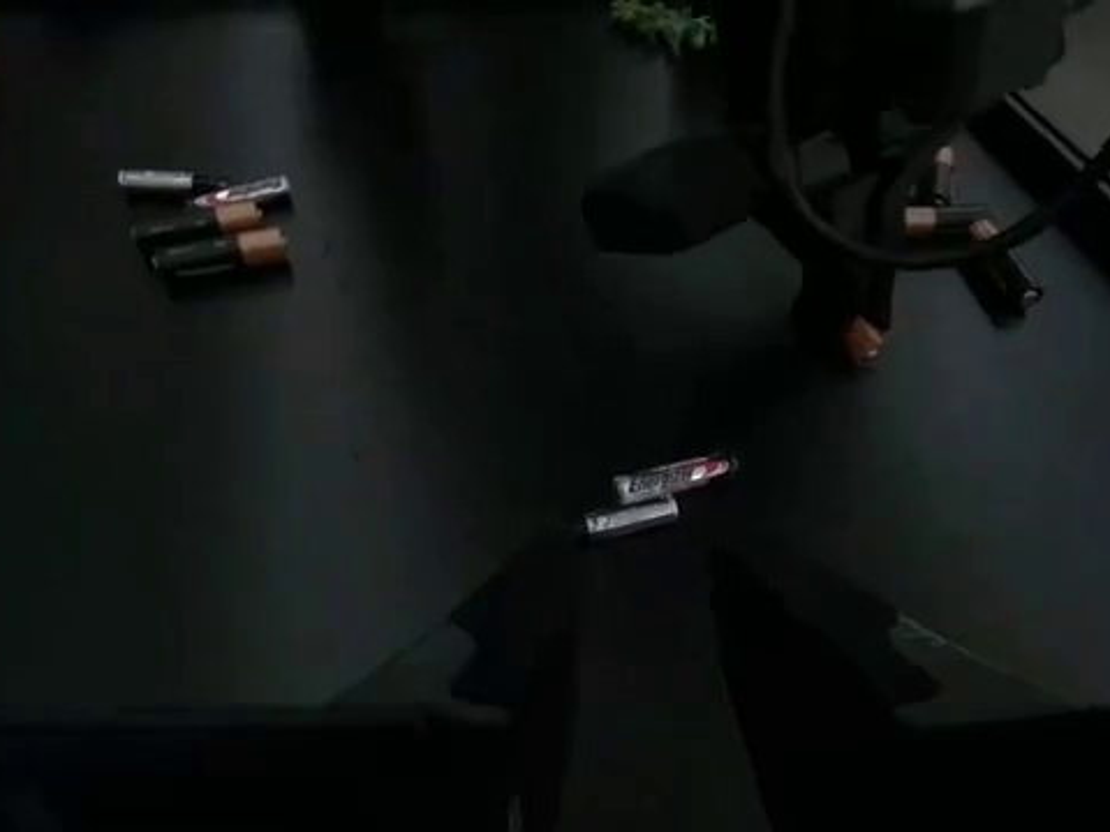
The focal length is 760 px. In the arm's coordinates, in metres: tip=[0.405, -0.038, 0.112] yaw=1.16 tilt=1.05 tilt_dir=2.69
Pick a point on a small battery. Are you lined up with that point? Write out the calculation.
Small battery: pixel (620, 521)
Where the gripper would land if it went straight down: (579, 770)
Error right in the image ≈ 0.013 m
Error up in the image ≈ 0.075 m
Image right, in the arm's axes = (cos(yaw), sin(yaw)) = (cos(1.16), sin(1.16)) = (0.399, 0.917)
Image up, in the arm's axes = (-sin(yaw), cos(yaw)) = (-0.917, 0.399)
Move = error right * image right + error up * image up = 0.013 * (0.399, 0.917) + 0.075 * (-0.917, 0.399) = (-0.064, 0.042) m
Target = tip + move = (0.405, -0.038) + (-0.064, 0.042) = (0.341, 0.004) m
Length of the move = sqrt((-0.064)^2 + 0.042^2) = 0.077 m
Lined up (within 0.02 m)? 0.077 >= 0.02, so no
